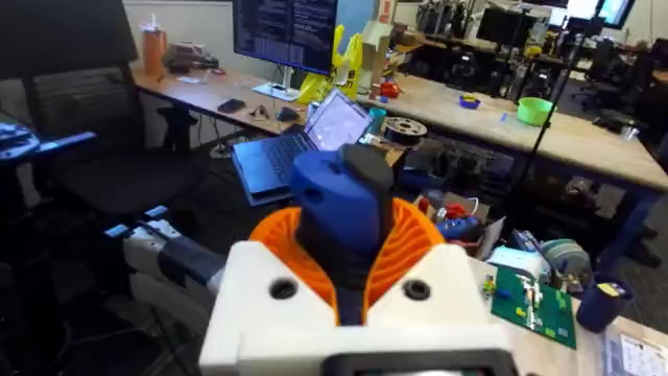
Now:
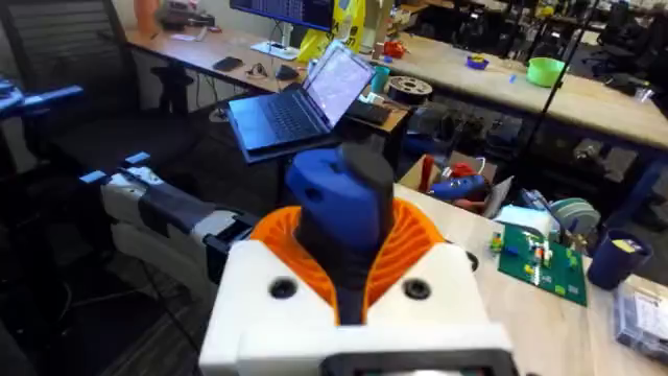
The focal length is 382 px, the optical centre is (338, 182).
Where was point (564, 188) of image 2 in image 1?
[556, 224]
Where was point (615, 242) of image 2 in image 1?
[600, 286]
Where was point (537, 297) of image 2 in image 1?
[528, 339]
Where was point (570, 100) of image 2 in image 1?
[559, 139]
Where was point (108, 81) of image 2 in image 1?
[115, 122]
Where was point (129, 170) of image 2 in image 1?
[149, 224]
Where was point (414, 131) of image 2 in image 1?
[411, 166]
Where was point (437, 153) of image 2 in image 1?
[433, 188]
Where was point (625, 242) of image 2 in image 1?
[610, 286]
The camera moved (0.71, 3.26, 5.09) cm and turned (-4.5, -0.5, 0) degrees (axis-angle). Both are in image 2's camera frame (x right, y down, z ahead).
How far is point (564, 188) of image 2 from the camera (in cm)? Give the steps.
Same point in image 1: (556, 224)
Lens distortion: small
With the camera's turn undone = (556, 224) rotated by (4.5, 0.5, 0) degrees = (559, 194)
Shift in y = 194 - 188 = 6 px, too small to triangulate
Depth ~ 219.2 cm
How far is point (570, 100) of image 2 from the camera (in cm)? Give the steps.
Same point in image 1: (559, 139)
Lens distortion: small
With the camera's turn undone = (559, 139) rotated by (4.5, 0.5, 0) degrees = (566, 108)
Shift in y = 108 - 100 = 8 px, too small to triangulate
Depth ~ 214.7 cm
